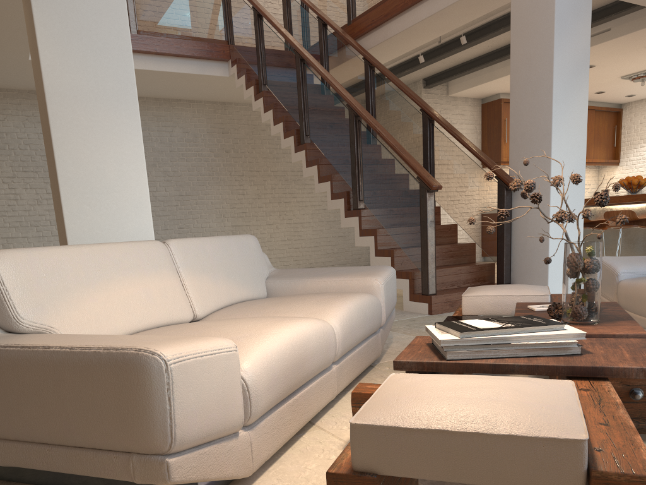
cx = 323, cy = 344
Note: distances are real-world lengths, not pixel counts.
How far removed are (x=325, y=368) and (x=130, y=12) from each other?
259 inches

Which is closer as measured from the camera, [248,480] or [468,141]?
[248,480]

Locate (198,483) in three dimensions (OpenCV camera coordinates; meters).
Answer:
(-0.35, 0.39, 1.55)

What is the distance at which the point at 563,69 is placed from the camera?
4.44 meters

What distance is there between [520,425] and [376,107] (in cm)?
613

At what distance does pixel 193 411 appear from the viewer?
1.32 metres

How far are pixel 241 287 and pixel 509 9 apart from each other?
15.9ft

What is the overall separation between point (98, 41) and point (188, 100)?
638cm

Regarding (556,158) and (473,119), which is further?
(473,119)

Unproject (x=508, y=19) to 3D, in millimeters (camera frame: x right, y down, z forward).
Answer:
(2142, -3752, 6340)

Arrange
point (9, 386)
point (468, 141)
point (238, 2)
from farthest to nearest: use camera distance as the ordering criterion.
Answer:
point (238, 2) > point (468, 141) > point (9, 386)

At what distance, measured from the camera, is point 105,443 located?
1301 millimetres

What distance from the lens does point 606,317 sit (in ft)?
6.48

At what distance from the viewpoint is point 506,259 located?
5008 millimetres

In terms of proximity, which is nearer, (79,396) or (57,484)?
(79,396)

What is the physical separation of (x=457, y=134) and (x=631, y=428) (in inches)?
190

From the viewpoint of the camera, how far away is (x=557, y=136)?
4.53 m

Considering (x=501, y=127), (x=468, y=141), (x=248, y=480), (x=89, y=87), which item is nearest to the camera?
(x=248, y=480)

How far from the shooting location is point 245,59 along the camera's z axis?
710 cm

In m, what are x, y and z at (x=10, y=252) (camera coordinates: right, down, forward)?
(-0.98, -0.29, 1.73)

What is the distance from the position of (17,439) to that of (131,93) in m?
2.16

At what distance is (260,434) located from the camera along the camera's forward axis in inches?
66.5

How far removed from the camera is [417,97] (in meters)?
5.72
